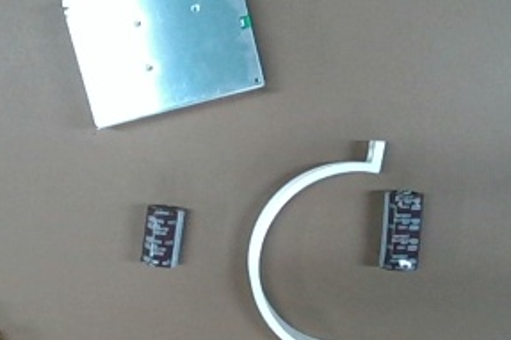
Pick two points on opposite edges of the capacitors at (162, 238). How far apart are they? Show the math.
Real span ≈ 4.9 cm
Edges: (158, 268), (167, 206)
Span in the image = √((167 - 158)² + (268 - 206)²) = 63 px
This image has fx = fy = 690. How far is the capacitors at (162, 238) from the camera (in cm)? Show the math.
Depth = focal length × real span / span in the image = 690 × 4.9 / 63 = 53.7 cm
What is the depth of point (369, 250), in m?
0.57
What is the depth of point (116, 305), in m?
0.58
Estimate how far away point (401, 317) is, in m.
0.58
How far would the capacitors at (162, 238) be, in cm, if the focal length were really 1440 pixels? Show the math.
Depth = focal length × real span / span in the image = 1440 × 4.9 / 63 = 112.0 cm
